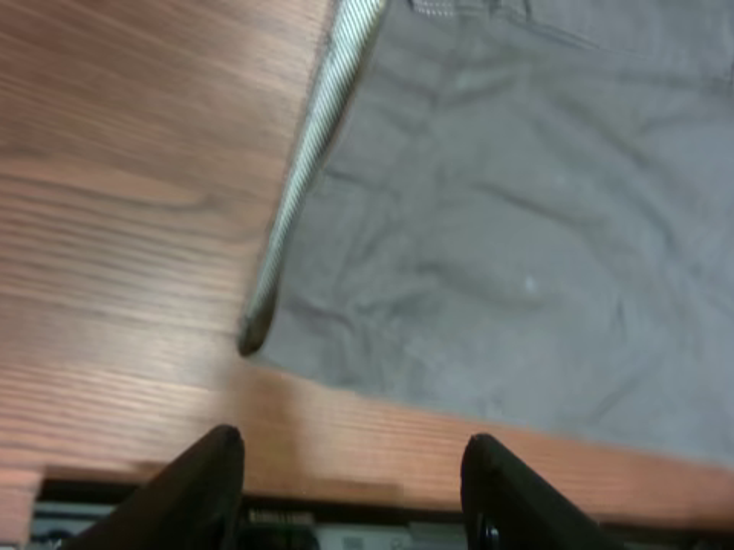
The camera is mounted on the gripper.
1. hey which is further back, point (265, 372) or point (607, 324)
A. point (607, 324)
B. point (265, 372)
A.
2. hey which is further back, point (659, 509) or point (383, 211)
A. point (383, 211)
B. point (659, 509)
B.
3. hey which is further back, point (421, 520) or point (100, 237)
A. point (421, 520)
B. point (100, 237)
A.
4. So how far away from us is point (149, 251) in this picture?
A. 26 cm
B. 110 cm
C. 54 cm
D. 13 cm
A.
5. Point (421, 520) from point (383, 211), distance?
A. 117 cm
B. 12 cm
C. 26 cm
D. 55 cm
C.
